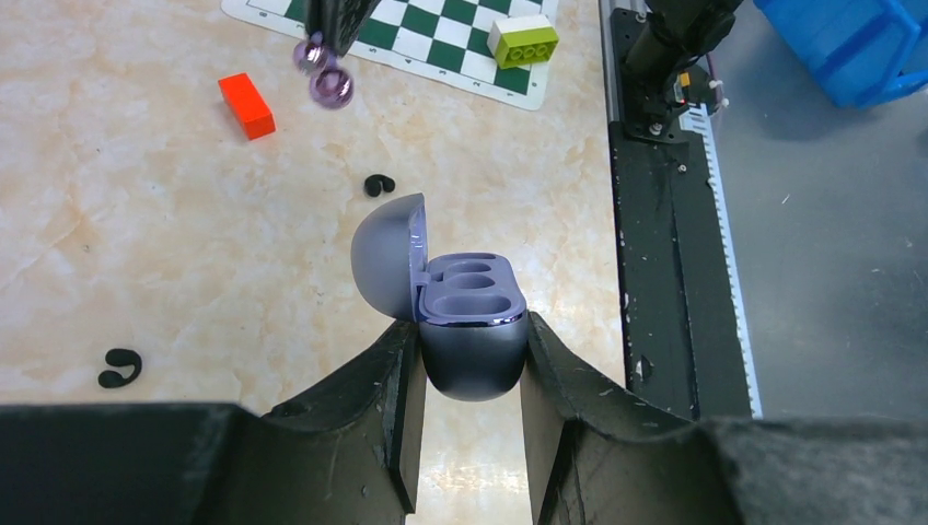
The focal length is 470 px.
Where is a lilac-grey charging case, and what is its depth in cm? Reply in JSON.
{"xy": [452, 292], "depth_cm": 12.1}
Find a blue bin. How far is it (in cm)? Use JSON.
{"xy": [858, 43], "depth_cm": 56.6}
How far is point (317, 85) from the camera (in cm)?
18.3
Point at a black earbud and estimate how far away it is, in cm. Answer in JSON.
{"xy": [120, 358], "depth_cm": 32.1}
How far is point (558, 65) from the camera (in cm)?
53.8
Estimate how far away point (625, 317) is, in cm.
43.5
